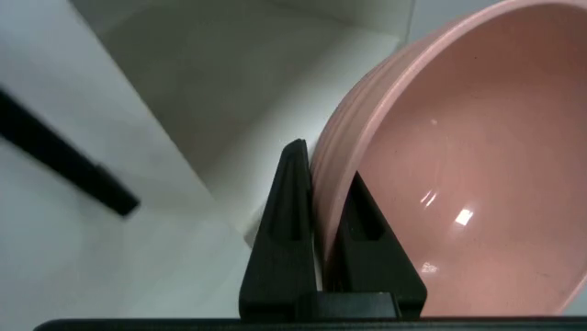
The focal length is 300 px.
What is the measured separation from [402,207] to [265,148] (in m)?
0.227

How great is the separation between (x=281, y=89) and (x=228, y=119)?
0.297ft

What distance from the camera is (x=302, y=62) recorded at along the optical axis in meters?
0.484

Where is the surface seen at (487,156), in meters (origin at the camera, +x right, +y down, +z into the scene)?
(0.116, -0.005, 0.180)

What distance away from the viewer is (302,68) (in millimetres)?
473

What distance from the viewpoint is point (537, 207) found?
0.179 m

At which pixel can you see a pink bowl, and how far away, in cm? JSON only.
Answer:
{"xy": [459, 175], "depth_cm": 18.4}

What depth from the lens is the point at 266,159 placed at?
0.369 meters

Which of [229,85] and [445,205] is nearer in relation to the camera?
[445,205]

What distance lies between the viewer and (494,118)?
0.169 meters

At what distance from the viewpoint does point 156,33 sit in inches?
24.06

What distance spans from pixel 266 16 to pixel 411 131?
1.720 ft

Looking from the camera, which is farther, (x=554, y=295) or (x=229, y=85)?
(x=229, y=85)

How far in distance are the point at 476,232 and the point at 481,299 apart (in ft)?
0.128

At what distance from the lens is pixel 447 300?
0.172 metres

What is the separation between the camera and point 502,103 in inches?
6.40

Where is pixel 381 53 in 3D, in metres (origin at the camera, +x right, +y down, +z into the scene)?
(0.137, -0.173, 0.471)

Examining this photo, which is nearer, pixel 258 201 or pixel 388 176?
pixel 388 176
